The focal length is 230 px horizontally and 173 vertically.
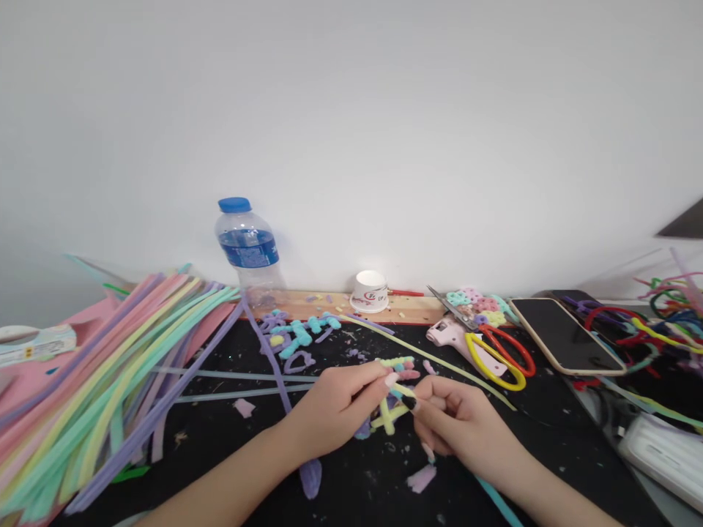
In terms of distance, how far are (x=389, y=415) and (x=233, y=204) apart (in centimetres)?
33.0

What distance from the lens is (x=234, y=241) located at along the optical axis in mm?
341

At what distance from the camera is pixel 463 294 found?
16.09 inches

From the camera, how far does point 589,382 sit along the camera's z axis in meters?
0.26

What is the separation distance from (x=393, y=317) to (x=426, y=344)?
0.248 ft

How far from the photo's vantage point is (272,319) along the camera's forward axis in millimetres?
365

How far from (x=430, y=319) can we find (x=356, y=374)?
21.2 cm

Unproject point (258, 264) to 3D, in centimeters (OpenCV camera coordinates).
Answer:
(-12.1, 0.2, 32.2)

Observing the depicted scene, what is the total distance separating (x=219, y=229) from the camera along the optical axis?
294 millimetres

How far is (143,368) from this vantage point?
27.7 cm

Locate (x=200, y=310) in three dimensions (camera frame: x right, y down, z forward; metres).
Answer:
(-0.213, 0.090, 0.358)

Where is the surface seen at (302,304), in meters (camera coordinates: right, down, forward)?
(-0.082, 0.095, 0.416)

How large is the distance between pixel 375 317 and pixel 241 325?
0.672 ft

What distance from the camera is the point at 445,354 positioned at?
0.32 m

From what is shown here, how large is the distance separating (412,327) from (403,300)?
77 mm

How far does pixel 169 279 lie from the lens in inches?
15.31

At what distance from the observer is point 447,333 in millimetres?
324

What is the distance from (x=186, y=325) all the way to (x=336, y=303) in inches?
8.19
